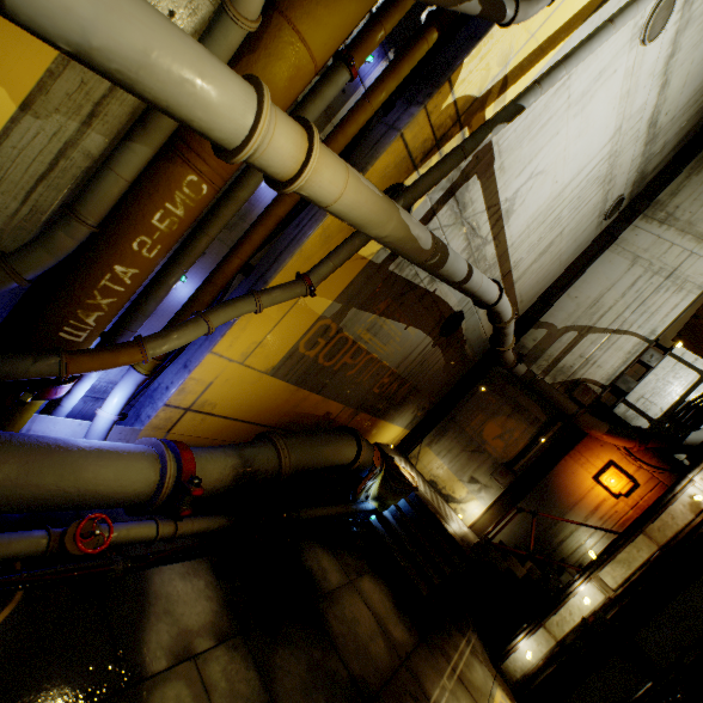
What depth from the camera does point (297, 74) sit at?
3716 millimetres

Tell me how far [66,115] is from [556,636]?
11.7 meters

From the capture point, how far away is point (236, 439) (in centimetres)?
733

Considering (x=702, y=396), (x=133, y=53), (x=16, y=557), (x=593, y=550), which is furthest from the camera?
(x=593, y=550)

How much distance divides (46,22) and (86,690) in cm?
470

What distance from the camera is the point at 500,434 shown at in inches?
486

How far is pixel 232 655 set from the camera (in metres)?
4.35

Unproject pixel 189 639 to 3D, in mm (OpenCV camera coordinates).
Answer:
(-1760, 3122, 4150)

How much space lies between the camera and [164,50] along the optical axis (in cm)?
228

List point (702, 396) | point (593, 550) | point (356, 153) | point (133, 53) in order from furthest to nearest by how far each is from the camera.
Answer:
point (593, 550) > point (702, 396) > point (356, 153) > point (133, 53)

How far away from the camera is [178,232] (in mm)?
4019

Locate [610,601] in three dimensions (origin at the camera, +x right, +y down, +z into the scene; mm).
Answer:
(5477, 5306, 7968)

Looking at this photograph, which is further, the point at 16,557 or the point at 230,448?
the point at 230,448

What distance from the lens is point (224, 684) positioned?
13.2 feet

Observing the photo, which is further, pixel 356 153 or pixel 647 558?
pixel 647 558

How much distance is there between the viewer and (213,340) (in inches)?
220

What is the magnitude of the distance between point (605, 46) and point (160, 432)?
32.7ft

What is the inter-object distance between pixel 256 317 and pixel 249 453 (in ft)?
7.12

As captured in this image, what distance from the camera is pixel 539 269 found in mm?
11424

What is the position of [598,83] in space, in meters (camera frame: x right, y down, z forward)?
(4.71, -5.12, 7.28)

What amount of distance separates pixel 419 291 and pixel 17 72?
650cm

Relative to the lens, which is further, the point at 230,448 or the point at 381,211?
the point at 230,448

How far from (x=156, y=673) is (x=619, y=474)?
11.6 meters
